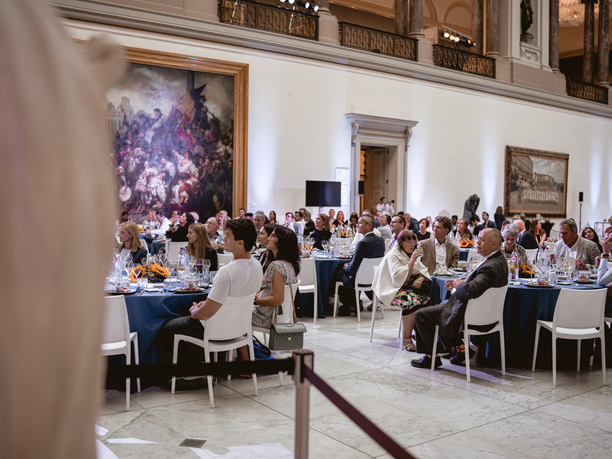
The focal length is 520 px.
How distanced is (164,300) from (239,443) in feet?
5.24

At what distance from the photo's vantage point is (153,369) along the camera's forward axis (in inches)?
66.5

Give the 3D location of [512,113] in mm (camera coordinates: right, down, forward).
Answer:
(7056, -3966, 17768)

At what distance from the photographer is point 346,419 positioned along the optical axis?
12.5 ft

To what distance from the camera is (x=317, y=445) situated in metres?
3.34

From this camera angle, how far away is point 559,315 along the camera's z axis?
15.8 ft

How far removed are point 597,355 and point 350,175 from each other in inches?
373

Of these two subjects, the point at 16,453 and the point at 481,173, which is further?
the point at 481,173

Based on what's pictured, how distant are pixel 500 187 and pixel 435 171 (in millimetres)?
3034

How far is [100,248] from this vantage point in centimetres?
40

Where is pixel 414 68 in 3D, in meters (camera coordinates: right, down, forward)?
(3.18, -4.71, 15.19)

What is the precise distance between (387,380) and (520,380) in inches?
50.5

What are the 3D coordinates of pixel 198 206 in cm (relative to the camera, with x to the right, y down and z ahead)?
(-249, -55, 1212)

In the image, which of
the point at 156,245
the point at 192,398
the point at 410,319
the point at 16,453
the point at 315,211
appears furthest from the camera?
the point at 315,211

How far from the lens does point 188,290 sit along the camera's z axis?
470cm

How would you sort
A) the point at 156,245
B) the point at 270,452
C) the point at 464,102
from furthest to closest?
1. the point at 464,102
2. the point at 156,245
3. the point at 270,452

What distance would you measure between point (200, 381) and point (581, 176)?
19.8 m

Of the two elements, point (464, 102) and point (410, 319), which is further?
point (464, 102)

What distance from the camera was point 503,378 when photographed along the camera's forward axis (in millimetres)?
4923

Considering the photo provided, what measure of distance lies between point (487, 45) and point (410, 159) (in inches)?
212

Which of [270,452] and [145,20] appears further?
[145,20]

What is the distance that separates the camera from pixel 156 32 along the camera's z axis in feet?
38.0

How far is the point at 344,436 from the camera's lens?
3504 millimetres
